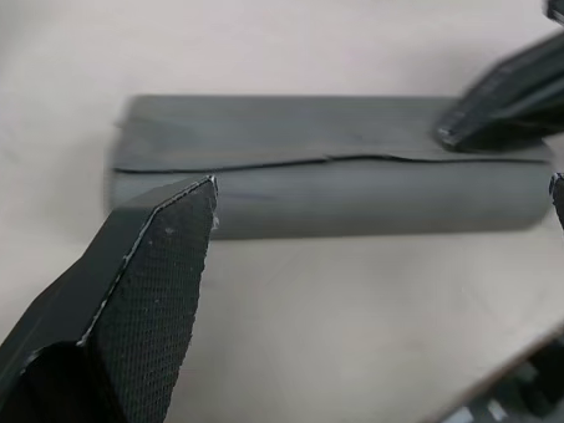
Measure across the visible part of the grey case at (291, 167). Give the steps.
Physical size ≈ 14.5 cm
Opposite edges: (111, 167), (550, 167)
Size in the image = 550 - 111 = 439 px
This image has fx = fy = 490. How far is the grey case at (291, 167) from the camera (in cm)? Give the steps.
Distance = focal length · physical size / size in the image = 490 · 14.5 / 439 = 16.2 cm
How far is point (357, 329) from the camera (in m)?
0.15
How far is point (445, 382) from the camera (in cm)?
14.1
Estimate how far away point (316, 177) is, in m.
0.16
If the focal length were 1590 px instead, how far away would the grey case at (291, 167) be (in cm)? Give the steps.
Distance = focal length · physical size / size in the image = 1590 · 14.5 / 439 = 52.5 cm
